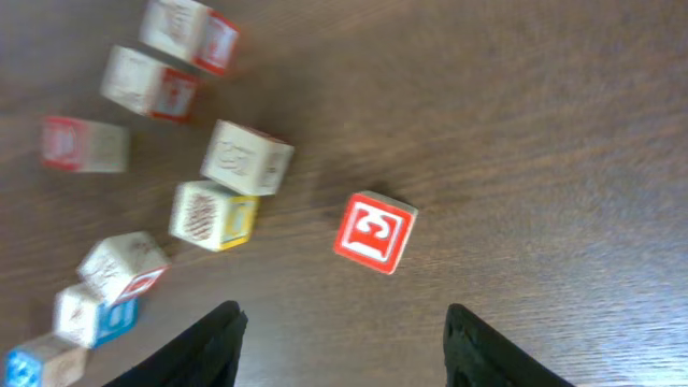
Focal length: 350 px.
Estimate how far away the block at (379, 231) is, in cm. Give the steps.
Physical size: about 3.1 cm
Endpoints: (343, 218), (405, 242)
Size in pixels = sqrt((405 - 343)^2 + (242 - 218)^2) = 66 px
Distance from the camera = focal length * physical size / size in pixels = 350 * 3.1 / 66 = 16.4 cm
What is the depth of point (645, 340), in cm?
16.0
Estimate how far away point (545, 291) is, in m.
0.171
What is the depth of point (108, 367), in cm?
25.0
